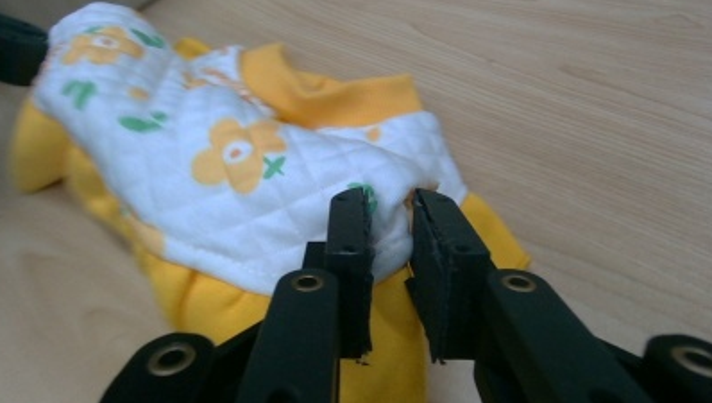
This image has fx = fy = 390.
### How far is pixel (646, 74) from me, looking through this camera? In centimeters, please.
About 18.7 cm

### Judging by depth only, is pixel (151, 265) nearer to the viewer than pixel (469, 162)?
Yes

### What's the distance to pixel (489, 292) from the camera position? In centimeters, please.
About 7.0 cm

### Tell me the distance between the camera and pixel (485, 378). In centimeters, please.
About 7.2 cm

### Please report the distance between the lens and pixel (671, 137). In centimeters, please.
About 16.6 cm

### What's the camera depth reading for pixel (181, 156)? In centimeters, please.
About 11.0 cm

### how far pixel (646, 74) from pixel (181, 156)
In centimeters, please.
About 21.1 cm

